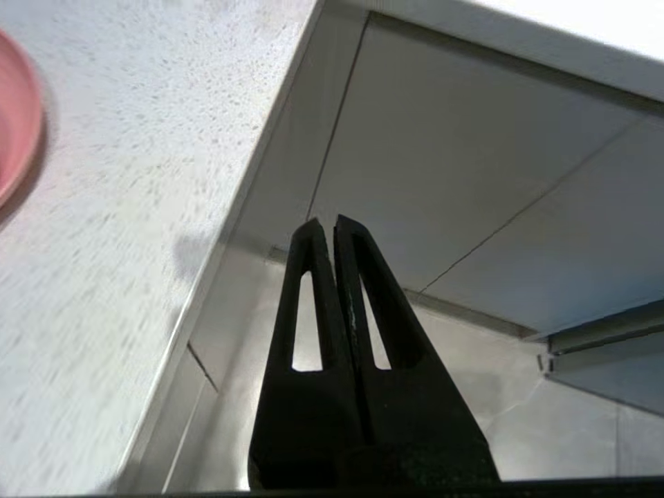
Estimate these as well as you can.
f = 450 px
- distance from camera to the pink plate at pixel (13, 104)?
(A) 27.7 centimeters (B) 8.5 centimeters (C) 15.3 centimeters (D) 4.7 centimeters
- A
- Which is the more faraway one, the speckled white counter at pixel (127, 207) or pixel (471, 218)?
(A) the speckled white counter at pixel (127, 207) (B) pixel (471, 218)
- B
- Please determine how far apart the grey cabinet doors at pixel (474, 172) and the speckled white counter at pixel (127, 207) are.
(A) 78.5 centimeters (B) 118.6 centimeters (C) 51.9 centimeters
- C
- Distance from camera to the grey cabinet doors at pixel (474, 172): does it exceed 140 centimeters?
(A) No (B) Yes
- A
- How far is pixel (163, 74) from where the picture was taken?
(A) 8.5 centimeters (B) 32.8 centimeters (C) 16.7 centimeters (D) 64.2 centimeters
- B
